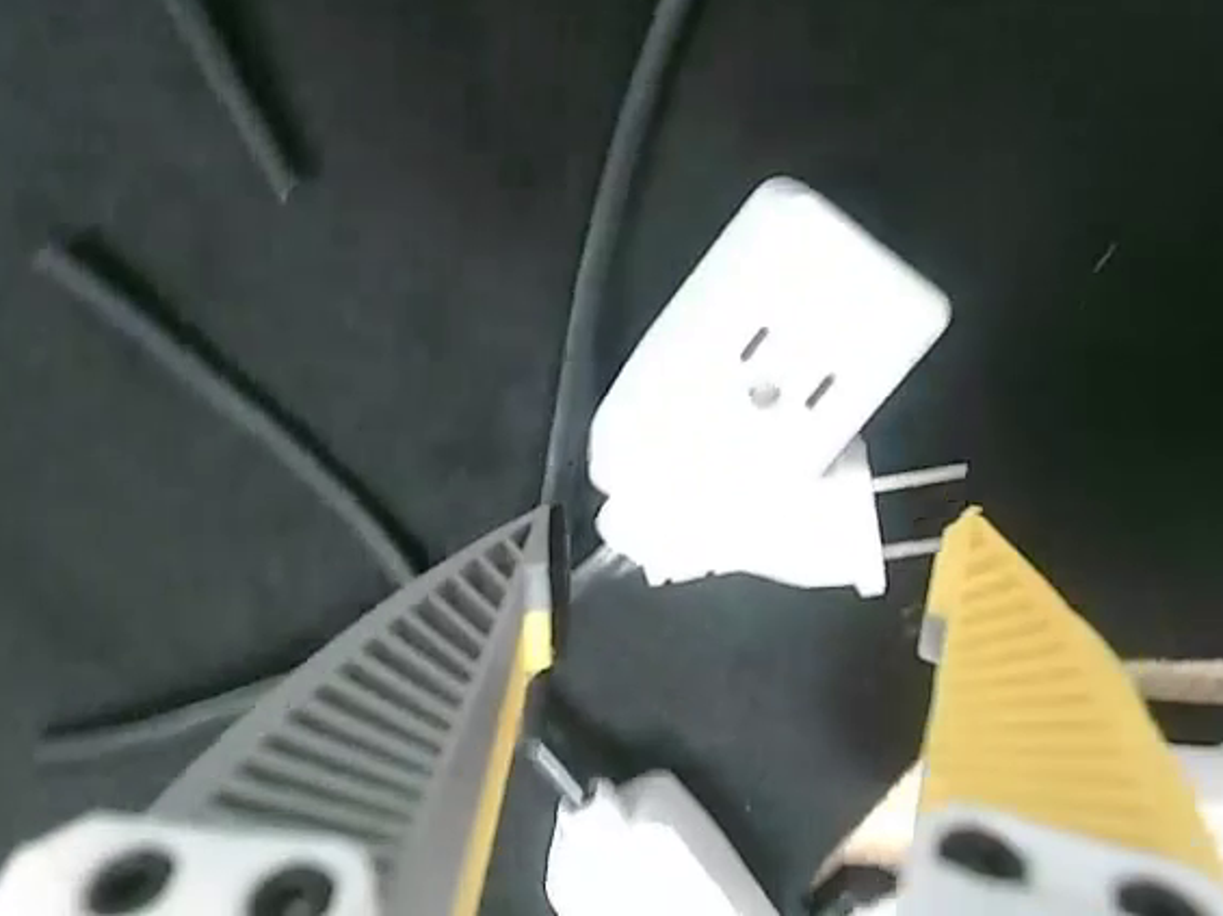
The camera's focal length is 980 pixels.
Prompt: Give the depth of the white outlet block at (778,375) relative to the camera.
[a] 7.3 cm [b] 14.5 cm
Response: b

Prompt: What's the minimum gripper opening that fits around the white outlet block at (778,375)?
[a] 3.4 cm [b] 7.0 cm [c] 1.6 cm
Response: a

